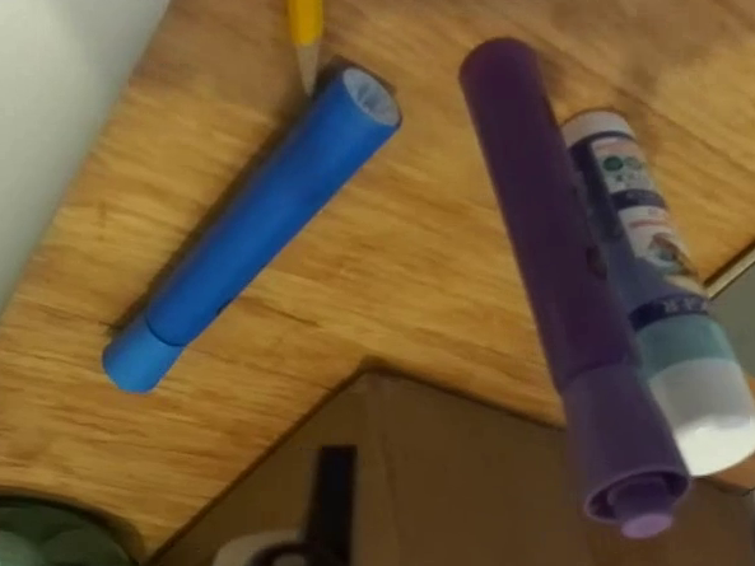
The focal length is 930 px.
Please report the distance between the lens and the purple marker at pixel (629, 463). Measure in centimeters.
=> about 15.4 centimeters
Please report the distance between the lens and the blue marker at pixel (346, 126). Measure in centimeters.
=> about 20.9 centimeters
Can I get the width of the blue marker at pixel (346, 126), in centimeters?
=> about 1.7 centimeters
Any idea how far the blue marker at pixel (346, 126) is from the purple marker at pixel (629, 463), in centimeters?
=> about 10.2 centimeters
